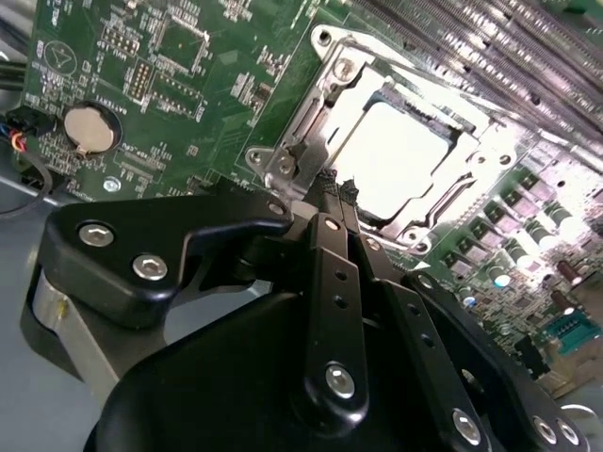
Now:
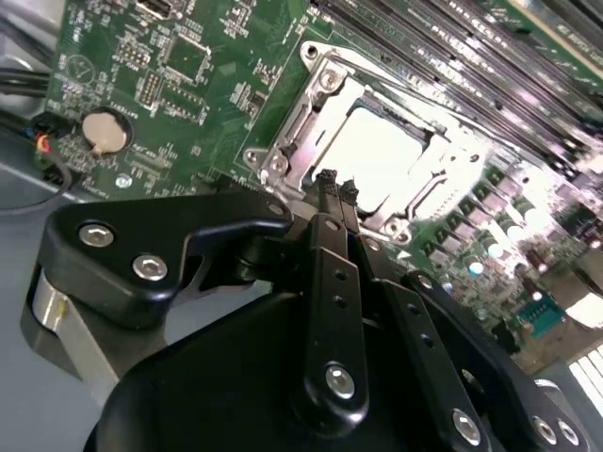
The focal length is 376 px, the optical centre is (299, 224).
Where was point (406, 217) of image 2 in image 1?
[426, 224]
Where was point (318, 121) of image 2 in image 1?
[331, 117]
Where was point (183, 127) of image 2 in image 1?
[178, 124]
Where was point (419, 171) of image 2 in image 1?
[443, 174]
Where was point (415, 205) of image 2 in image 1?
[436, 212]
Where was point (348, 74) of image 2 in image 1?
[365, 63]
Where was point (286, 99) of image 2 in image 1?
[295, 92]
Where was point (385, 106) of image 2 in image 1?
[407, 101]
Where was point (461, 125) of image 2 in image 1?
[492, 122]
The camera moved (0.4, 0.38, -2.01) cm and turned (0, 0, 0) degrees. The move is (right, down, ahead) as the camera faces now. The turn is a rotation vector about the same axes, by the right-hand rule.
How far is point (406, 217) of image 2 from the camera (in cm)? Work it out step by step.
In image 1: (426, 224)
Lens distortion: small
Without the rotation = (426, 224) rotated by (0, 0, 0) degrees = (426, 224)
Disparity in x = 426 - 406 = 20 px
Pixels from centre = 426 - 299 = 127 px
Depth = (focal length · move right - pixels from centre · move ahead) / disparity = (376 · 0.4 - 127 · (-2.01)) / 20 = (150.4 - (-255.27)) / 20 = 405.67 / 20 = 20.3 cm
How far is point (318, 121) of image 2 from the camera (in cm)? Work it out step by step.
In image 1: (331, 117)
Lens distortion: small
Without the rotation = (331, 117) rotated by (0, 0, 0) degrees = (331, 117)
Disparity in x = 331 - 318 = 13 px
Pixels from centre = 331 - 299 = 32 px
Depth = (focal length · move right - pixels from centre · move ahead) / disparity = (376 · 0.4 - 32 · (-2.01)) / 13 = (150.4 - (-64.32)) / 13 = 214.72 / 13 = 16.5 cm
